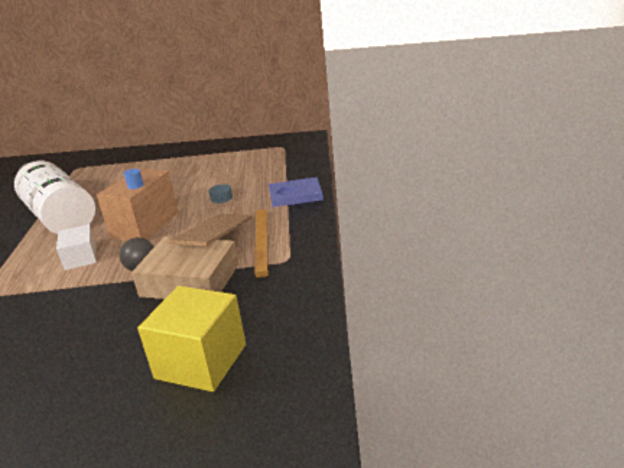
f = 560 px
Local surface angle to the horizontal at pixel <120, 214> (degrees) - 90°
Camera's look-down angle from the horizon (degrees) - 31°
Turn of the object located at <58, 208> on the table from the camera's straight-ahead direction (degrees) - 35°
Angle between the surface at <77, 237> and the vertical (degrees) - 88°
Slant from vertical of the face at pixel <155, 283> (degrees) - 0°
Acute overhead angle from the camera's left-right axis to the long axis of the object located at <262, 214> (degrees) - 85°
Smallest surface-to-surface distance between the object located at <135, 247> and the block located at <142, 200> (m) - 0.04 m
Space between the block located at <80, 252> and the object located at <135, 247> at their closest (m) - 0.04 m
